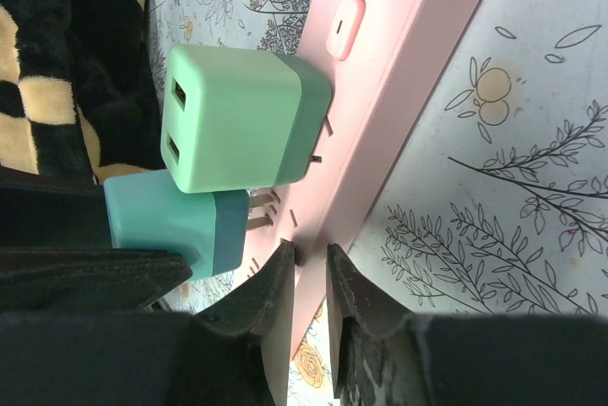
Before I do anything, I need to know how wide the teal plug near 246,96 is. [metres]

approximately 0.049 m

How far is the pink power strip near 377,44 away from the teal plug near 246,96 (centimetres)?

approximately 4.0 cm

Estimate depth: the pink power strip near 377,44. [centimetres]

approximately 10.2 cm

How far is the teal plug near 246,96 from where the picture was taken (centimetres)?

approximately 9.9 cm

